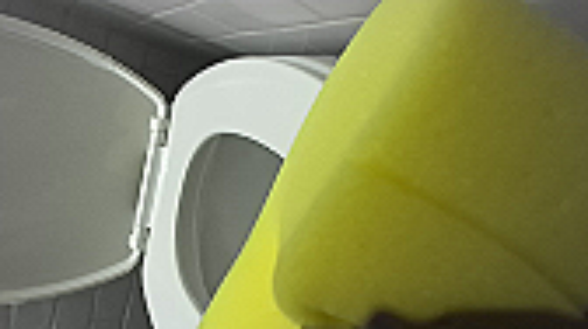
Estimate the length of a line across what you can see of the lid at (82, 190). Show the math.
Real size ≈ 34.3 cm
Endpoints: (82, 47), (82, 285)
Size in the image = 285 − 47 = 238 px
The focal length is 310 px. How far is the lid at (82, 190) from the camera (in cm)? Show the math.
Distance = focal length × real size ÷ size in the image = 310 × 34.3 ÷ 238 = 44.7 cm
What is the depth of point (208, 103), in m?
0.386
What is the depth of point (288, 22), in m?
0.271
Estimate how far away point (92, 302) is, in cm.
76.7
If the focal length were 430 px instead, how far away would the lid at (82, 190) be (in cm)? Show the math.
Distance = focal length × real size ÷ size in the image = 430 × 34.3 ÷ 238 = 62.0 cm
